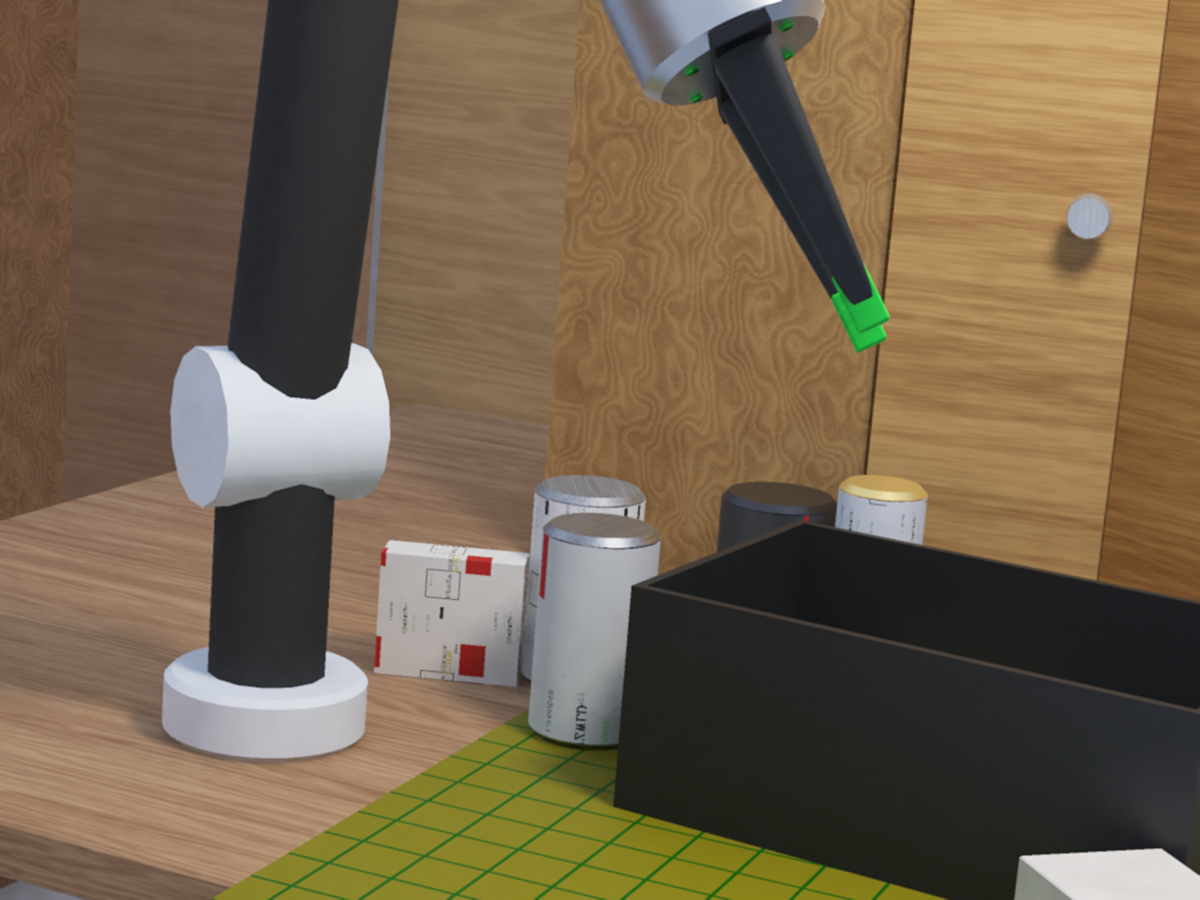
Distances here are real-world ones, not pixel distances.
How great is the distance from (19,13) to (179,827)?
146.3cm

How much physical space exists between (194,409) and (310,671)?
15.6cm

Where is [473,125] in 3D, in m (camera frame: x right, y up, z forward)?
(-0.241, 0.619, 4.687)

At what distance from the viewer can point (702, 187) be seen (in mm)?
1622

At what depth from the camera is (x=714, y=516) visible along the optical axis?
164.5cm

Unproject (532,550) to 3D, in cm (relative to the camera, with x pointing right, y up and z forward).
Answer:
(-4.0, -6.0, 146.5)

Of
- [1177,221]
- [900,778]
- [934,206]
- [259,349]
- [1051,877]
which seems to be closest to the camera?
[1051,877]

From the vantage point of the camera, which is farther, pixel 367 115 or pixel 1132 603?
pixel 1132 603

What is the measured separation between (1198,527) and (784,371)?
0.351 metres

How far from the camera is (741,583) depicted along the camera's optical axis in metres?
1.360

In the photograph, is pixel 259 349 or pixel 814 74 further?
pixel 814 74

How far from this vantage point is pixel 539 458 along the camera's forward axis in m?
2.101

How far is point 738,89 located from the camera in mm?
841

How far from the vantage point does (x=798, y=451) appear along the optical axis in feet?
5.219

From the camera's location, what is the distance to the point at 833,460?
157.2cm

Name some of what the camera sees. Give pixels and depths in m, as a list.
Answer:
- box (451, 613): 1.464 m

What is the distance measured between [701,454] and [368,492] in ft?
1.212

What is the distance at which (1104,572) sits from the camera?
1.799m
